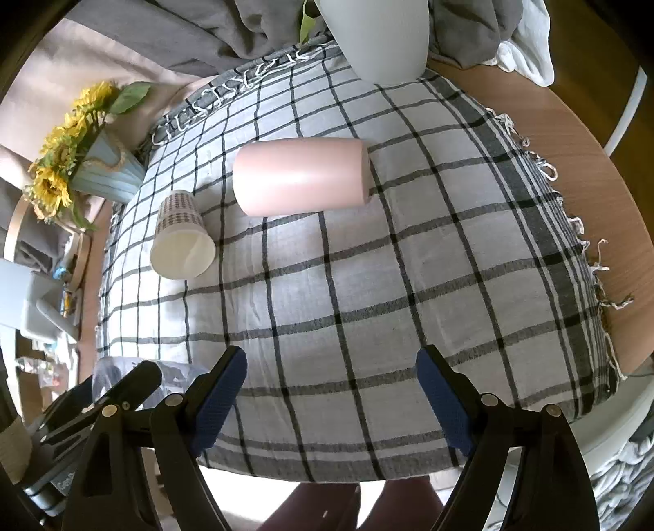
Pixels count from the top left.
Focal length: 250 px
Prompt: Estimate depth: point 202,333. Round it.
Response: Point 202,333 sits about 0.24 metres away.

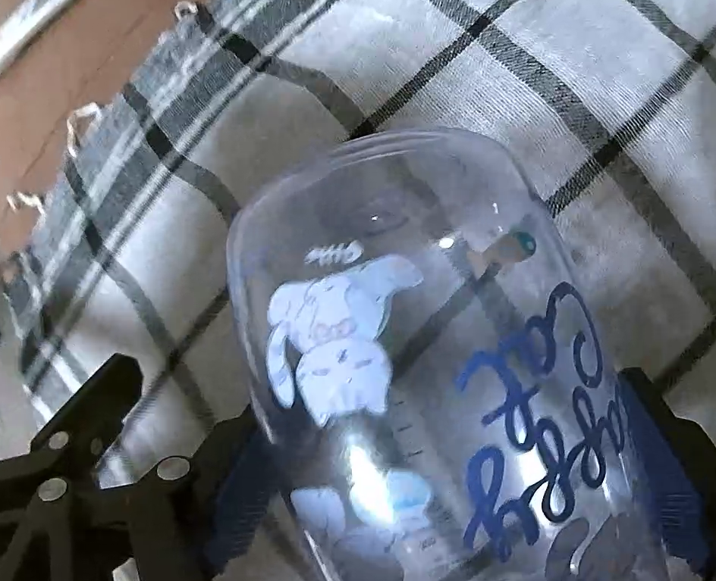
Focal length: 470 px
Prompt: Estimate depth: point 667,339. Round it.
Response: Point 667,339 sits about 0.11 metres away.

